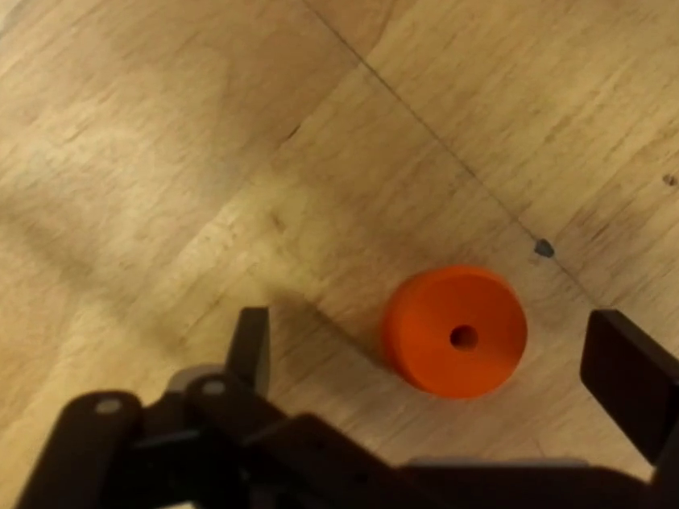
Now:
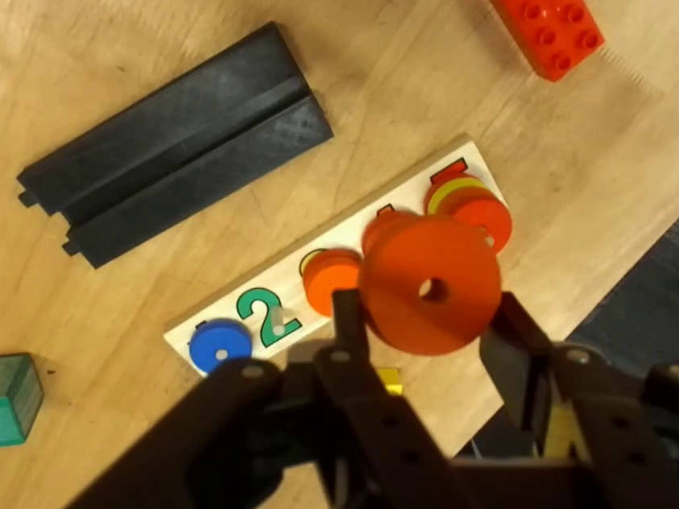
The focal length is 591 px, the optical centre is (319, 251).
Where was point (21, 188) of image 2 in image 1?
out of view
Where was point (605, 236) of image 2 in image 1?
out of view
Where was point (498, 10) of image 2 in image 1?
out of view
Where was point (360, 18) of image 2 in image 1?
out of view
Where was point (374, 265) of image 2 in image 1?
moved
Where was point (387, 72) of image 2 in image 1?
out of view
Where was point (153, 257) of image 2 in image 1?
out of view
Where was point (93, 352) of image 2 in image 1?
out of view
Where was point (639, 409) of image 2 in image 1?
on the gripper
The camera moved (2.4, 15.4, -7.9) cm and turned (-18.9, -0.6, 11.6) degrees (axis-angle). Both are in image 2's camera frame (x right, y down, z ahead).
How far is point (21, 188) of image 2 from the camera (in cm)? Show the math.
In image 1: out of view, so can't triangulate
Depth by eye ≈ 31.3 cm
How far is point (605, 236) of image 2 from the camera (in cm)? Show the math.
In image 1: out of view, so can't triangulate
Depth by eye ≈ 37.3 cm
